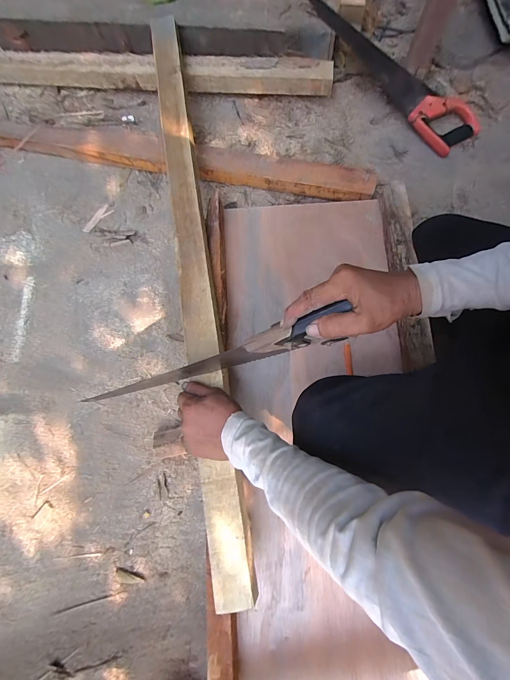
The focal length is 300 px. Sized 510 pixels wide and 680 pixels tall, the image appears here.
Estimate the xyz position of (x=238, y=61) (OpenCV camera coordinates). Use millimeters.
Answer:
(-32, -644, 744)

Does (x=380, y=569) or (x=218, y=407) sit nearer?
(x=380, y=569)

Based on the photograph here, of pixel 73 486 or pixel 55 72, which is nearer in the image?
pixel 73 486

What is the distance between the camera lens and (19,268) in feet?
2.413

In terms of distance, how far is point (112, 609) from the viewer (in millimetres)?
550

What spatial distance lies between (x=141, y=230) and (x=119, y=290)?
153 mm

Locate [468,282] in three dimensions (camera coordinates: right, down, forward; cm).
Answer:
(21.9, -5.7, 29.2)

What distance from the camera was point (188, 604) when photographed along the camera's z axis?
0.539 metres

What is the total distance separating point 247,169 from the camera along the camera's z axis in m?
0.699

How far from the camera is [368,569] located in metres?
0.200

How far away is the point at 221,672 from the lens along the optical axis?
16.65 inches

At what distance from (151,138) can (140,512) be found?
0.828 m

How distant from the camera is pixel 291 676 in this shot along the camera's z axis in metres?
0.450

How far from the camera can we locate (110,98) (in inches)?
32.22

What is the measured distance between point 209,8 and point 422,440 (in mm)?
1051

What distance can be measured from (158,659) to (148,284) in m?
0.710

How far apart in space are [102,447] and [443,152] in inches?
40.35

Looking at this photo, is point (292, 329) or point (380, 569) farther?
point (292, 329)

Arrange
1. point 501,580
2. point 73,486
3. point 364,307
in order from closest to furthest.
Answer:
point 501,580 < point 364,307 < point 73,486

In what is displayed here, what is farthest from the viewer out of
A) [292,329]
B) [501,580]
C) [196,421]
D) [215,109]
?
[215,109]

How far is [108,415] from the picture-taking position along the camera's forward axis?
63.8 centimetres

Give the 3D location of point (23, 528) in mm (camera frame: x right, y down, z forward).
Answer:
(-437, 363, 602)

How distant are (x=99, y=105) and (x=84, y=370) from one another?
660 mm
